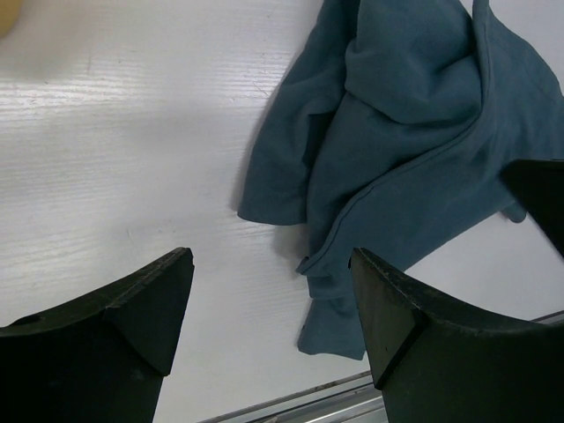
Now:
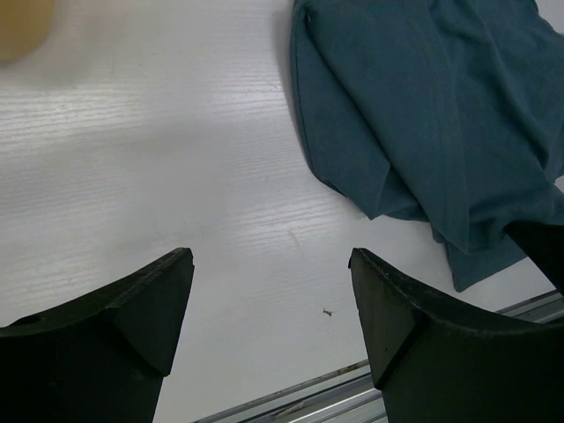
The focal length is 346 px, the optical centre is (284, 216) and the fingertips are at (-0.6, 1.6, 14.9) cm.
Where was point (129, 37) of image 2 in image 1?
[108, 31]
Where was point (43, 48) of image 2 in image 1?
[11, 37]
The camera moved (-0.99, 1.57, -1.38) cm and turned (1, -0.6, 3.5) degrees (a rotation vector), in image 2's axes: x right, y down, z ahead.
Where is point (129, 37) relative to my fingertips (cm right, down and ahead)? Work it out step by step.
Same point in image 1: (108, 31)
Lens distortion: small
Corrected for the turn = (108, 31) rotated by (-1, 0.6, -3.5) degrees = (103, 50)
Disparity in x = 103 − 129 = -26 px
Pixels from centre = 103 − 284 = -181 px
Depth = (focal length × move right − pixels from centre × move ahead) ÷ disparity = (346 × (-0.99) − (-181) × (-1.38)) ÷ (-26) = (-342.54 − 249.78) ÷ (-26) = -592.32 ÷ (-26) = 22.8 cm
Right of the camera ≈ -10.4 cm
Down from the camera ≈ -12.0 cm
Offset = (right, down, depth) − fingertips = (-10.4, -12.0, 22.8) − (-0.6, 1.6, 14.9) = (-9.8, -13.6, 7.9) cm
If I closed now, would that point be between the fingertips? no
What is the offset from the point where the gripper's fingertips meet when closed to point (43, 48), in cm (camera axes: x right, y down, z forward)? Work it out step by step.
Same point in image 1: (11, 37)
Lens distortion: small
Corrected for the turn = (11, 37) rotated by (-1, 0.6, -3.5) degrees = (9, 63)
Disparity in x = 9 − 43 = -34 px
Pixels from centre = 9 − 284 = -275 px
Depth = (focal length × move right − pixels from centre × move ahead) ÷ disparity = (346 × (-0.99) − (-275) × (-1.38)) ÷ (-34) = (-342.54 − 379.5) ÷ (-34) = -722.04 ÷ (-34) = 21.2 cm
Right of the camera ≈ -15.0 cm
Down from the camera ≈ -10.4 cm
Offset = (right, down, depth) − fingertips = (-15.0, -10.4, 21.2) − (-0.6, 1.6, 14.9) = (-14.4, -12.0, 6.3) cm
If I closed now, would that point be between the fingertips? no
